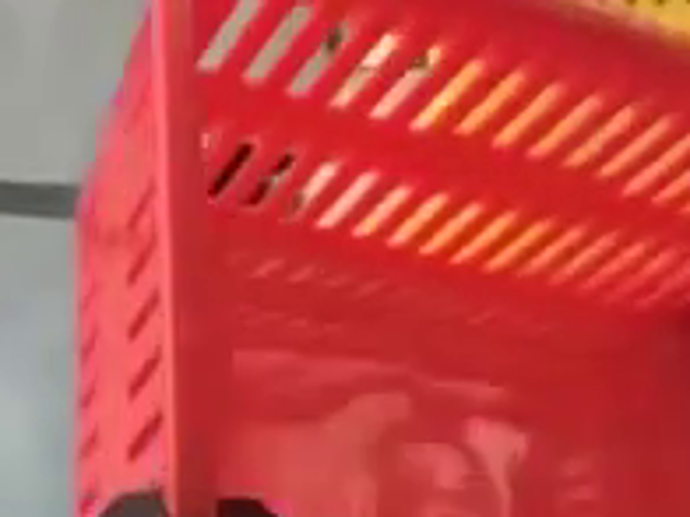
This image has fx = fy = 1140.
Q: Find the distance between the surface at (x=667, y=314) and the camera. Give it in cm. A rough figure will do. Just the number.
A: 25
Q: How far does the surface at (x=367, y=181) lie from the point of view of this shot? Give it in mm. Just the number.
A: 198
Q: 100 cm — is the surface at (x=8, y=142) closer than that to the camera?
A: No
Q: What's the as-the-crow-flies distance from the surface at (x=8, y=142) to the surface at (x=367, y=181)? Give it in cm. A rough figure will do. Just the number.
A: 179
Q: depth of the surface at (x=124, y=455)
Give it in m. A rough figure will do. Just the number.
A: 0.12
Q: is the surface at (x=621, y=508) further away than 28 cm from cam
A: No
